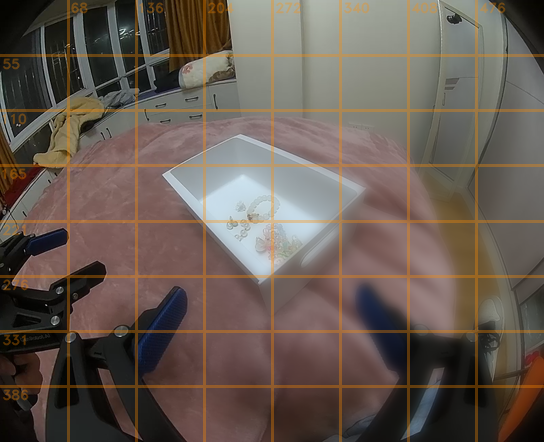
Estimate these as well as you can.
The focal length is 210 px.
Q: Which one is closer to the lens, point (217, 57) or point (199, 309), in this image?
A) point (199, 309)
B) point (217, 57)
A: A
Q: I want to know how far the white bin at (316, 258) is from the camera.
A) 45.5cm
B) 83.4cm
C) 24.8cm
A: C
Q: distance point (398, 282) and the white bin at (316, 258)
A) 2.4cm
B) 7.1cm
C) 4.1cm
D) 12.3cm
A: D
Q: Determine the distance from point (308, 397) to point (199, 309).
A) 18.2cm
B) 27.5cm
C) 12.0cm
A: A
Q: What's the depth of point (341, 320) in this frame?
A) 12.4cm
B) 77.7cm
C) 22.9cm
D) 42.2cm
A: C
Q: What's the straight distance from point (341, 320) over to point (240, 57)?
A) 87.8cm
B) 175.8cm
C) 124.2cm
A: C
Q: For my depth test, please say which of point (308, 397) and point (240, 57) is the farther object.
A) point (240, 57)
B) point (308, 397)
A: A
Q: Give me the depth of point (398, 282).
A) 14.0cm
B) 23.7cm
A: B
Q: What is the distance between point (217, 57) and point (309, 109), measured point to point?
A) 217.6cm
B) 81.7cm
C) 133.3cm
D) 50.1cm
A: B
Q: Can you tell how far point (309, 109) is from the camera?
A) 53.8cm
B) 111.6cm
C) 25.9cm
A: B
